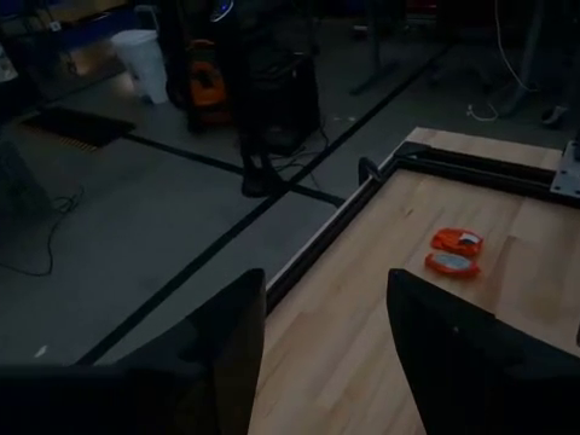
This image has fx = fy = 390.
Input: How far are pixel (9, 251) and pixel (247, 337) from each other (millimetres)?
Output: Close to 2787 mm.
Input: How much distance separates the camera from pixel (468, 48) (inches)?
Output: It's about 148.4 in away.
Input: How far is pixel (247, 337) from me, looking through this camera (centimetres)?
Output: Close to 8.0 cm.
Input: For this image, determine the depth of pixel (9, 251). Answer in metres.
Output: 2.313 m from the camera.
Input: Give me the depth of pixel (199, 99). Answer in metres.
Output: I'd estimate 3.056 m.
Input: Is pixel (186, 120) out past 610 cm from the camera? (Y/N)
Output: N
